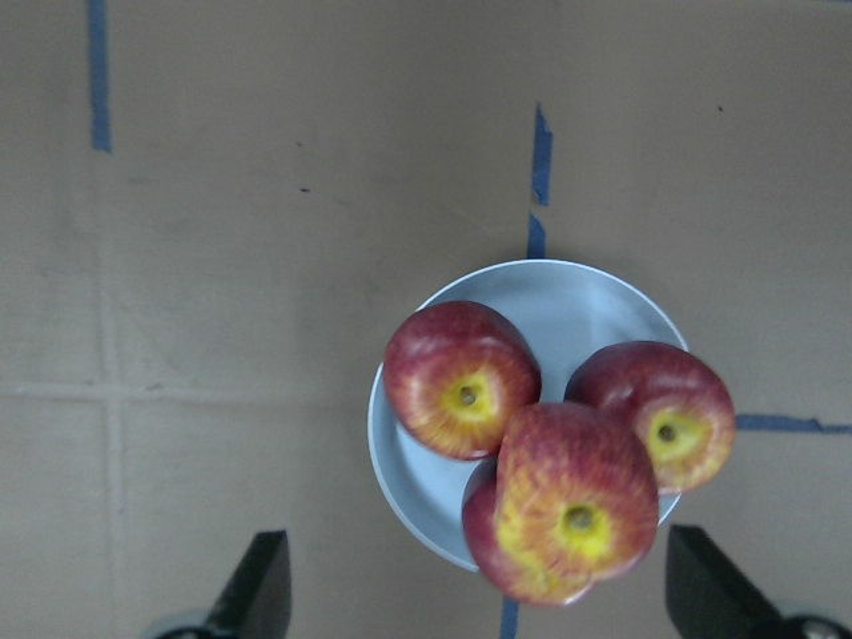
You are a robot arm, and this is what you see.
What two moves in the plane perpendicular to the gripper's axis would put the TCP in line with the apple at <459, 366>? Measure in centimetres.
Move 0.1 centimetres to the right and 2.5 centimetres up.
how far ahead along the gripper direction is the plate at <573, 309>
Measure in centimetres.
Something like 18.7 centimetres.
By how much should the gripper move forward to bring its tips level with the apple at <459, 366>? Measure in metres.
Roughly 0.120 metres.
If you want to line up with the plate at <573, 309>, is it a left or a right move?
I'd say right.
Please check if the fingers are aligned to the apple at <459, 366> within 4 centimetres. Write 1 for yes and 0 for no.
1
